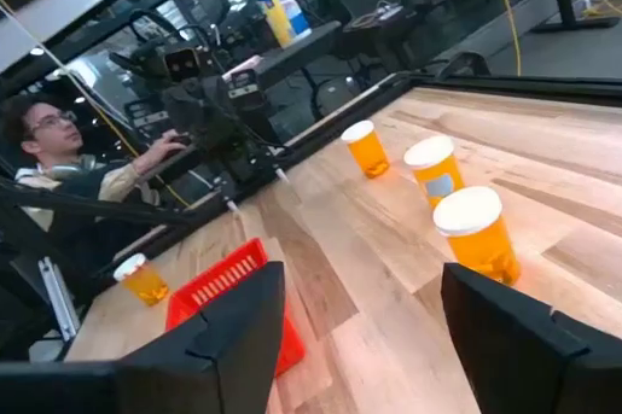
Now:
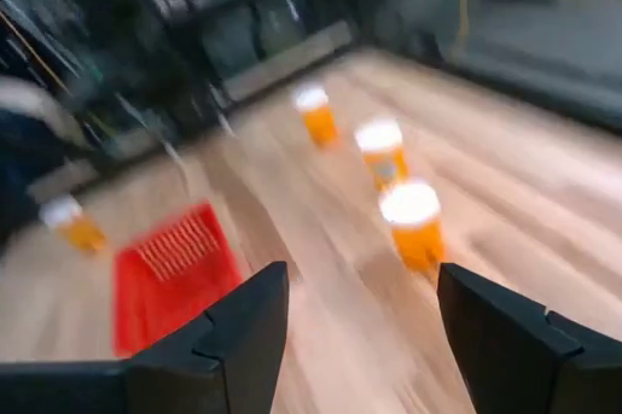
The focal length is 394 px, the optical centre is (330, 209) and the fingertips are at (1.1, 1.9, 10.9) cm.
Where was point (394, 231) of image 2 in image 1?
[452, 245]
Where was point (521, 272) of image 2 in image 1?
[617, 277]
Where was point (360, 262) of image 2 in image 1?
[419, 286]
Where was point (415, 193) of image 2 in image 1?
[470, 195]
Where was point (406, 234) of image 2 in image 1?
[463, 245]
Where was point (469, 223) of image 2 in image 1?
[541, 230]
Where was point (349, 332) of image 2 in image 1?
[410, 365]
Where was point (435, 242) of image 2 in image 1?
[504, 254]
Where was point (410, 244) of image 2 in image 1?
[471, 258]
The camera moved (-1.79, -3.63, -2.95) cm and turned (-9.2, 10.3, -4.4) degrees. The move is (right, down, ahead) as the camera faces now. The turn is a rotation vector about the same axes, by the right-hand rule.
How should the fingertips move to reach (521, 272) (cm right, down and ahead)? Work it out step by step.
In image 1: (617, 277)
Lens distortion: small
With the camera's turn undone = (617, 277) rotated by (9.2, -10.3, 4.4) degrees = (514, 226)
Parallax in y = 226 − 272 = -46 px
Pixels from centre = 226 − 209 = 17 px
Depth = (focal length × move down − pixels from centre × move ahead) / parallax = (394 × (-3.63) − 17 × (-2.95)) / (-46) = (-1430.22 − (-50.15)) / (-46) = -1380.07 / (-46) = 30.0 cm
Right of the camera = (x − centre x) × depth / focal length = (521 − 330) × 30.0 / 394 = 14.5 cm
Down from the camera = (y − centre y) × depth / focal length = (272 − 209) × 30.0 / 394 = 4.8 cm
Offset = (right, down, depth) − fingertips = (14.5, 4.8, 30.0) − (1.1, 1.9, 10.9) = (13.4, 2.9, 19.1) cm
Would closing now pinch that exact spot? no
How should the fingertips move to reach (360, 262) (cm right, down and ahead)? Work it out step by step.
In image 1: (419, 286)
Lens distortion: small
With the camera's turn undone = (419, 286) rotated by (9.2, -10.3, 4.4) degrees = (342, 224)
Parallax in y = 224 − 262 = -38 px
Pixels from centre = 224 − 209 = 15 px
Depth = (focal length × move down − pixels from centre × move ahead) / parallax = (394 × (-3.63) − 15 × (-2.95)) / (-38) = (-1430.22 − (-44.25)) / (-38) = -1385.97 / (-38) = 36.5 cm
Right of the camera = (x − centre x) × depth / focal length = (360 − 330) × 36.5 / 394 = 2.8 cm
Down from the camera = (y − centre y) × depth / focal length = (262 − 209) × 36.5 / 394 = 4.9 cm
Offset = (right, down, depth) − fingertips = (2.8, 4.9, 36.5) − (1.1, 1.9, 10.9) = (1.7, 3.0, 25.6) cm
Would closing now pinch that exact spot? no
